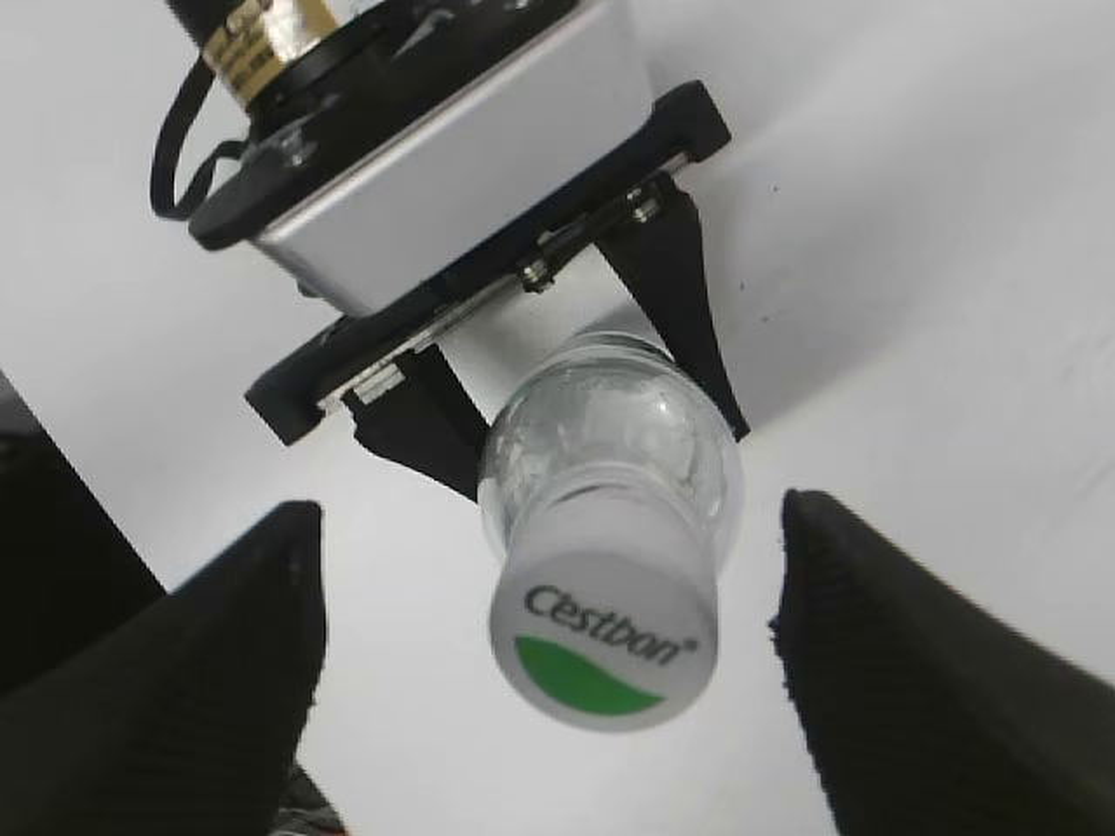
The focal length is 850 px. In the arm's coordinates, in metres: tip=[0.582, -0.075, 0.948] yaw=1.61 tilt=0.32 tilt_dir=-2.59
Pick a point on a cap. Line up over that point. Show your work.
Cap: pixel (600, 653)
Where the gripper would land: (553, 565)
Offset right in the picture ≈ 0.008 m
Offset up in the picture ≈ -0.009 m
Picture right, in the arm's axes = (cos(yaw), sin(yaw)) = (cos(1.61), sin(1.61)) = (-0.039, 0.999)
Picture up, in the arm's axes = (-sin(yaw), cos(yaw)) = (-0.999, -0.039)
Move = offset right × picture right + offset up × picture up = 0.008 × (-0.039, 0.999) + (-0.009) × (-0.999, -0.039) = (0.009, 0.008) m
Goal = tip + move = (0.582, -0.075) + (0.009, 0.008) = (0.591, -0.067) m
Distance to move = √(0.009² + 0.008²) = 0.012 m
Already lined up (within 0.02 m)? 0.012 < 0.02, so yes
